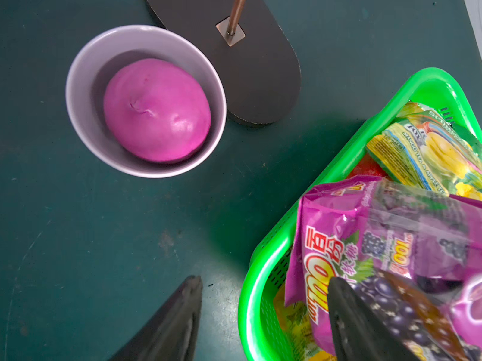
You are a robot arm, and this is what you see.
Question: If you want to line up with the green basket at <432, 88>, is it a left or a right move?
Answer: The answer is right.

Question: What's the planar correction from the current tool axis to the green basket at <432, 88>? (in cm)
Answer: It's 20.8 centimetres right and 6.5 centimetres up.

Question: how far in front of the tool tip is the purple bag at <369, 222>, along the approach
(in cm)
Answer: Looks like 5.4 centimetres.

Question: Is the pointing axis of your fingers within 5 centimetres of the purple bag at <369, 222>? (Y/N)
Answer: N

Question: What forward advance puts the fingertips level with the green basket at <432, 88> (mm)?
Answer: 208 millimetres forward.

